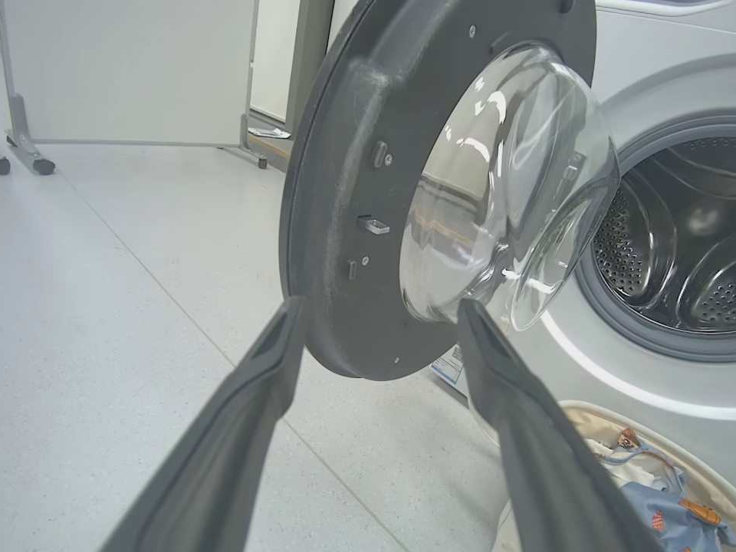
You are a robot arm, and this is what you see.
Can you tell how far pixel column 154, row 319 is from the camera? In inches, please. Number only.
33.3

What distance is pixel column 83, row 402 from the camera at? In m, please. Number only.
0.640

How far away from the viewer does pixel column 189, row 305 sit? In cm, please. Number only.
90.6

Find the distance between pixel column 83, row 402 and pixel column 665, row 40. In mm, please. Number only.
1009

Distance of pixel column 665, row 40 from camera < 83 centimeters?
yes

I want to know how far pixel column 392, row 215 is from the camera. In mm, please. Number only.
246

